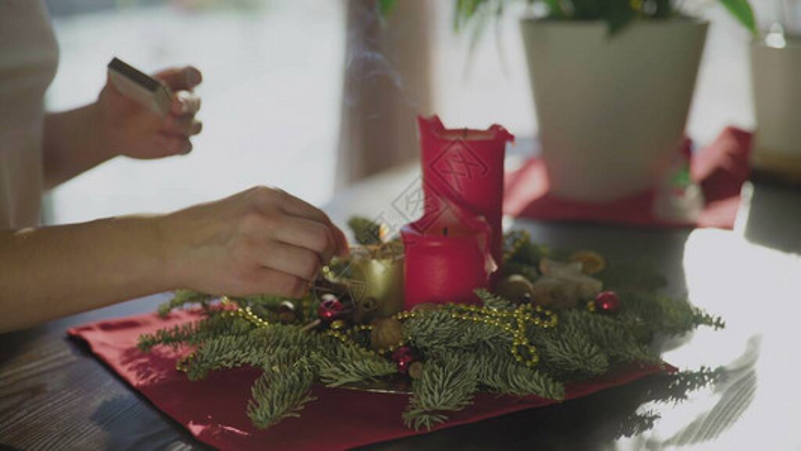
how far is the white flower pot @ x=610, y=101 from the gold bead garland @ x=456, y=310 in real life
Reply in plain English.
Around 498 millimetres.
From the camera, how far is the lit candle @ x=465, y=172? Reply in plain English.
That's 1065 millimetres.
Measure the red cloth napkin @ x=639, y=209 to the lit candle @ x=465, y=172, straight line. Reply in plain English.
Straight line: 404 millimetres.
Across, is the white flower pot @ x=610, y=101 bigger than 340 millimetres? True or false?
False
